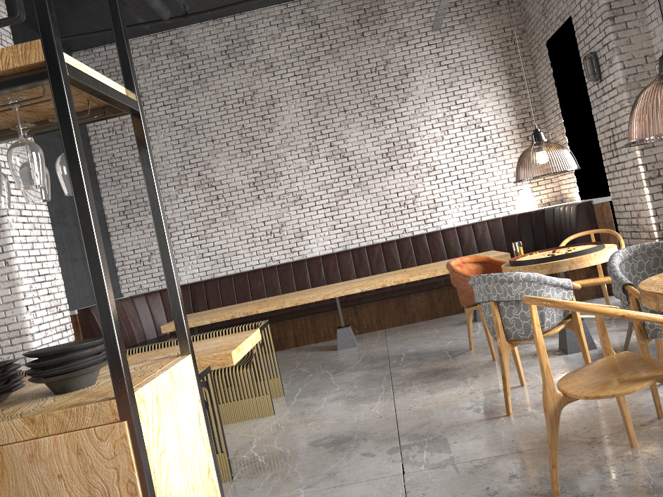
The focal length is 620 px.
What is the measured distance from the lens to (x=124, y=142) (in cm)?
959

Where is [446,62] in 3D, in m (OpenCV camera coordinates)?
(1.72, -2.78, 9.23)

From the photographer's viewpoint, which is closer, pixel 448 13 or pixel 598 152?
pixel 598 152

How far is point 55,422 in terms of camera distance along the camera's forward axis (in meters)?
1.70

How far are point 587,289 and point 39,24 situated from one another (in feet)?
22.7

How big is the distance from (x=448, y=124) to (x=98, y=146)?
17.6 feet

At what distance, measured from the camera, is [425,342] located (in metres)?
6.92

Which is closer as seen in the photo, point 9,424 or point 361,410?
point 9,424

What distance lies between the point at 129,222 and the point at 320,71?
12.2ft

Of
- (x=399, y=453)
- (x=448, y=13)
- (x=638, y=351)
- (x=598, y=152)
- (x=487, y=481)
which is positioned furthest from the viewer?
(x=448, y=13)

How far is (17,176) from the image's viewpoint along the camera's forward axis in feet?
6.03

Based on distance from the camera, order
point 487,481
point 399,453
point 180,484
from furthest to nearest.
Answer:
point 399,453, point 487,481, point 180,484

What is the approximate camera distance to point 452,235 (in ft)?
29.0

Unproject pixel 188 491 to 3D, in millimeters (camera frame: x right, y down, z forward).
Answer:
(-445, 758, 1975)

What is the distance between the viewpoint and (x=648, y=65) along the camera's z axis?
5.60 metres

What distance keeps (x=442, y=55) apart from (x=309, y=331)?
179 inches

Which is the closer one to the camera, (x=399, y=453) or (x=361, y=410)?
(x=399, y=453)

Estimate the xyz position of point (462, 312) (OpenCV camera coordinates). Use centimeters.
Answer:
(176, 85, 835)

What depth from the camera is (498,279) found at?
395 centimetres

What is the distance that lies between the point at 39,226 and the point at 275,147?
3835 millimetres

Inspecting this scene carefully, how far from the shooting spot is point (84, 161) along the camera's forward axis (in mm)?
1703

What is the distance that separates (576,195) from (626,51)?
315 cm

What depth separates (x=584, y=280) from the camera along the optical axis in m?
5.59
